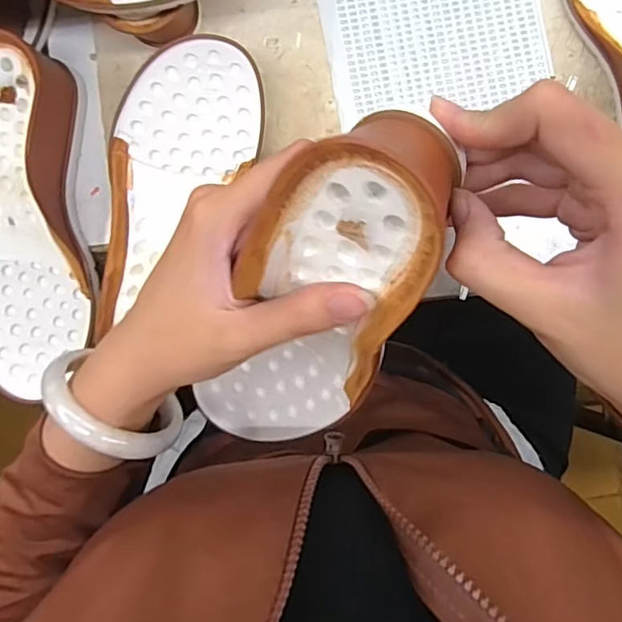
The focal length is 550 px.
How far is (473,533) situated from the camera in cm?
22.9

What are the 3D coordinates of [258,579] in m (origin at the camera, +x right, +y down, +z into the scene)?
(-0.016, 0.092, 0.219)

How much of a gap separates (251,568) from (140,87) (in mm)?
268

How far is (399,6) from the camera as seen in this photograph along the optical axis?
1.138 ft

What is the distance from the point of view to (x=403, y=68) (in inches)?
13.93

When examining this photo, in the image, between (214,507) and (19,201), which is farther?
(19,201)

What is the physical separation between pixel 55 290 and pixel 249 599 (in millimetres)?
271

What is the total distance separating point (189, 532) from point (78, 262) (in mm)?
217

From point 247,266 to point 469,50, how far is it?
256 mm

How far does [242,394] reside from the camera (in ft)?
1.127

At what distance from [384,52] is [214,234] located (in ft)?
0.703

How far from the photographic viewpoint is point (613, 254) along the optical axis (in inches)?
6.23

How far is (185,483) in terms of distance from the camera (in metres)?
0.279

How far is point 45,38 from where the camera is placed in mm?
374

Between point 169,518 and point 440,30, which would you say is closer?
point 169,518

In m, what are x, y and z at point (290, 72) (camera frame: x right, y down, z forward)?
(-0.014, -0.169, 0.364)

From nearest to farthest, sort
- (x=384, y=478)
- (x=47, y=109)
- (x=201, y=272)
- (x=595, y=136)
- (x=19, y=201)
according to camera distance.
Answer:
1. (x=595, y=136)
2. (x=201, y=272)
3. (x=384, y=478)
4. (x=47, y=109)
5. (x=19, y=201)

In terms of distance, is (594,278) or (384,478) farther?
(384,478)

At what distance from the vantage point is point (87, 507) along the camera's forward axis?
315mm

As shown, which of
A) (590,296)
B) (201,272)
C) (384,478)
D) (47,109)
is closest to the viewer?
(590,296)

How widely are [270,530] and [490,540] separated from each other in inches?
3.39

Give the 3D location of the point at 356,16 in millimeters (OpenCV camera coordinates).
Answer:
(32, -206, 350)

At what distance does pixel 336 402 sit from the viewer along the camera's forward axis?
307 mm
